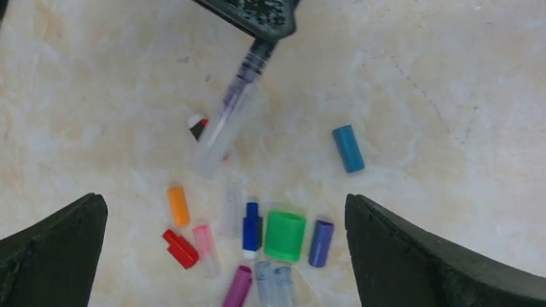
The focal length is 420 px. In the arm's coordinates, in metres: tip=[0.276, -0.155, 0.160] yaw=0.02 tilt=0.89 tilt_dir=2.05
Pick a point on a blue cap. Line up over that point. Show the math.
Blue cap: at (344, 134)
Where the gripper would land: (332, 164)
Gap right in the image ≈ 0.009 m
Gap up in the image ≈ 0.021 m
Image right, in the arm's axes = (cos(yaw), sin(yaw)) = (cos(0.02), sin(0.02)) = (1.000, 0.020)
Image up, in the arm's axes = (-sin(yaw), cos(yaw)) = (-0.020, 1.000)
Move = gap right × image right + gap up × image up = 0.009 × (1.000, 0.020) + 0.021 × (-0.020, 1.000) = (0.009, 0.021) m
Target = tip + move = (0.276, -0.155) + (0.009, 0.021) = (0.285, -0.134) m
Distance to move = √(0.009² + 0.021²) = 0.023 m
Lined up before moving (within 0.02 m)? 0.023 ≥ 0.02, so no
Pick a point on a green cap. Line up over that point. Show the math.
Green cap: at (287, 223)
Where the gripper would land: (332, 164)
Gap right in the image ≈ -0.025 m
Gap up in the image ≈ -0.040 m
Image right, in the arm's axes = (cos(yaw), sin(yaw)) = (cos(0.02), sin(0.02)) = (1.000, 0.020)
Image up, in the arm's axes = (-sin(yaw), cos(yaw)) = (-0.020, 1.000)
Move = gap right × image right + gap up × image up = -0.025 × (1.000, 0.020) + (-0.040) × (-0.020, 1.000) = (-0.024, -0.041) m
Target = tip + move = (0.276, -0.155) + (-0.024, -0.041) = (0.252, -0.196) m
Distance to move = √((-0.024)² + (-0.041)²) = 0.048 m
Lined up before moving (within 0.02 m)? 0.048 ≥ 0.02, so no
